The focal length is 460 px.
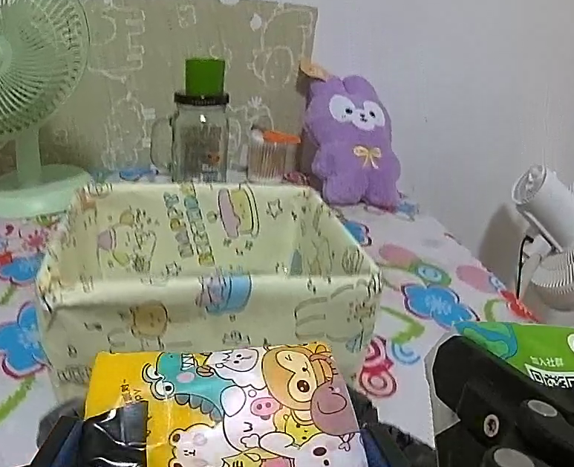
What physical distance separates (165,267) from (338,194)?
1.084ft

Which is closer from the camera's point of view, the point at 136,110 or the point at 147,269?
the point at 147,269

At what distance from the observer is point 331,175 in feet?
2.124

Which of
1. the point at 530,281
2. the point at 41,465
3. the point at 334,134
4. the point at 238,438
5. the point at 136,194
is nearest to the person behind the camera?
the point at 41,465

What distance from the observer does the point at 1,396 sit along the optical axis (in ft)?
0.814

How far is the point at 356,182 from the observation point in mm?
640

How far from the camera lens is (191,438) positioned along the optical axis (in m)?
0.102

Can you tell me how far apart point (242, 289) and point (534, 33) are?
34.62 inches

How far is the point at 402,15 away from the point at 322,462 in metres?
0.766

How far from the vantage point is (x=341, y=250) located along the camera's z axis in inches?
12.14

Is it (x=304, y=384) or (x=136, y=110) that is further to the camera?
(x=136, y=110)

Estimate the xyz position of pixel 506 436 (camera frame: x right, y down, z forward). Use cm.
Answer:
(4.5, 3.8, 7.7)

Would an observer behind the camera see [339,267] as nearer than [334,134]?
Yes

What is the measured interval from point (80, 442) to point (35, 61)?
0.445 metres

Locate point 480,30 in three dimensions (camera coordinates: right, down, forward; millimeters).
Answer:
(370, -387, 746)

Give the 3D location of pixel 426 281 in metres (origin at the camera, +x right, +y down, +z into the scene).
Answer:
(0.150, 0.047, 0.473)

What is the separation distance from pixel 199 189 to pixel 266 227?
0.215 feet

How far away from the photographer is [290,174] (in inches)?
29.58

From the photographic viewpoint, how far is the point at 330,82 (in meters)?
0.691

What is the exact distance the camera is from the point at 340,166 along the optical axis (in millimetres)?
639

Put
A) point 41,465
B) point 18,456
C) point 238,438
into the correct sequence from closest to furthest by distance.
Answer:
point 41,465 < point 238,438 < point 18,456

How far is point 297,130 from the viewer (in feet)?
2.457

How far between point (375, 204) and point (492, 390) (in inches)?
22.75
